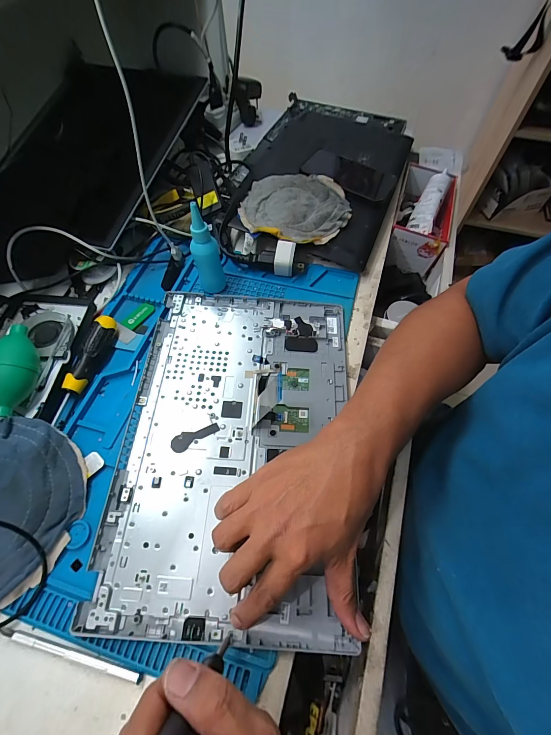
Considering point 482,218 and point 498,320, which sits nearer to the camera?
point 498,320

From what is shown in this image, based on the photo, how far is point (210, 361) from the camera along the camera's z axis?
1.303 feet

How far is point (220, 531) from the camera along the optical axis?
26.1cm

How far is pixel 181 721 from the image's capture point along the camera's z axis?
176 millimetres

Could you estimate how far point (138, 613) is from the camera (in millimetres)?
278

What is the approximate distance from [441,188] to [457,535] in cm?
54.7

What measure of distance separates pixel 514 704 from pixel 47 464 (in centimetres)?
41.6

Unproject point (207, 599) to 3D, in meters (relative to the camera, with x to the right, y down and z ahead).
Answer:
(-0.059, 0.202, 0.284)

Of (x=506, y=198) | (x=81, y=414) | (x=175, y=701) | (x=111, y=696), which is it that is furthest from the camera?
(x=506, y=198)

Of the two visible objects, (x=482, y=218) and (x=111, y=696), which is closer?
(x=111, y=696)

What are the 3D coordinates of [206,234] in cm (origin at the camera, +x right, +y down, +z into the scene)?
(-8.3, -16.1, 39.5)

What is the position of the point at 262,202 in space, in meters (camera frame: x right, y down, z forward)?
(-0.019, -0.251, 0.500)

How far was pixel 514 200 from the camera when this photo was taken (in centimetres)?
102.9

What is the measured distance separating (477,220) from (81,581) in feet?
4.370

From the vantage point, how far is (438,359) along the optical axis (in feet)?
1.033

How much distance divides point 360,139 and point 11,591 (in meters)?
0.775

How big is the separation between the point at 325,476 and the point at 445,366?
0.163m

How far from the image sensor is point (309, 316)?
1.422ft

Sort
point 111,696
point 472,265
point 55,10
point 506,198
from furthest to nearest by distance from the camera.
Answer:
point 472,265 → point 506,198 → point 55,10 → point 111,696

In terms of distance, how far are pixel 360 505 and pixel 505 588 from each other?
0.347ft

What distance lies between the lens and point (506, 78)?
93.7cm

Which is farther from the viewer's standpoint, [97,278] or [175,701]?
[97,278]

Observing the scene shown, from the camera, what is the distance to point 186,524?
31.1 cm
